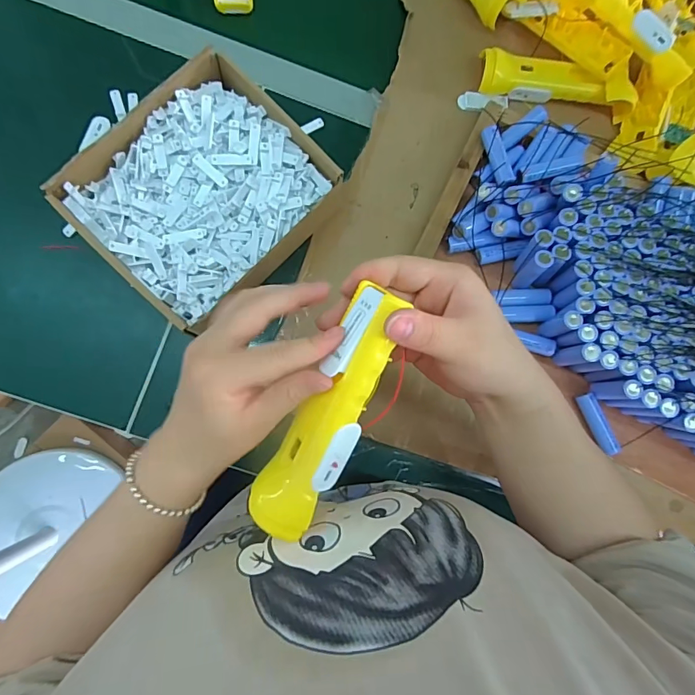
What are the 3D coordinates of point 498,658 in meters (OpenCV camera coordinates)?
(0.068, 0.140, 0.196)

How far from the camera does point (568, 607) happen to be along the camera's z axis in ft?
0.74

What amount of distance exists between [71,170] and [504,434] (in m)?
0.42

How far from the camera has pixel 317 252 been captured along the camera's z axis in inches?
18.28

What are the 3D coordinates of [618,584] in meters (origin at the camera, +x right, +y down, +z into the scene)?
(0.174, 0.152, 0.278)

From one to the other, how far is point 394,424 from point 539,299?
0.669 feet

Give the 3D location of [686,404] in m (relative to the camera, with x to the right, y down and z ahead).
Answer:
(0.313, 0.053, 0.400)

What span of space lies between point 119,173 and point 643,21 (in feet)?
1.81

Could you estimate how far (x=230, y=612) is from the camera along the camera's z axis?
0.23 m

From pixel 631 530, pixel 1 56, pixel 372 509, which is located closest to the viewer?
pixel 372 509

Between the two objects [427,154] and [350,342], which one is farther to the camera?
[427,154]

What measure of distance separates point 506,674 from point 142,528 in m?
0.23

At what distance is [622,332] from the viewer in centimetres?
40.8

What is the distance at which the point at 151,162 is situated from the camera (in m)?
0.40

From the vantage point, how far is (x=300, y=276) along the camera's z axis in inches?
18.10

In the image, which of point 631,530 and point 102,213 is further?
point 102,213

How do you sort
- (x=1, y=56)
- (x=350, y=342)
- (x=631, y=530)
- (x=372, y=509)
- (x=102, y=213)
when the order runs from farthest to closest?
(x=1, y=56) → (x=102, y=213) → (x=631, y=530) → (x=372, y=509) → (x=350, y=342)

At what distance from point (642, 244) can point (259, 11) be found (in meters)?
0.54

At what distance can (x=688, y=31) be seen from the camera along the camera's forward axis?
19.14 inches

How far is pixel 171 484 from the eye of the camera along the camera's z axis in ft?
0.90

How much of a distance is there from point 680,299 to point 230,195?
43.9 centimetres

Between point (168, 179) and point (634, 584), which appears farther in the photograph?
point (168, 179)

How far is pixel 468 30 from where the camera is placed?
1.706 feet
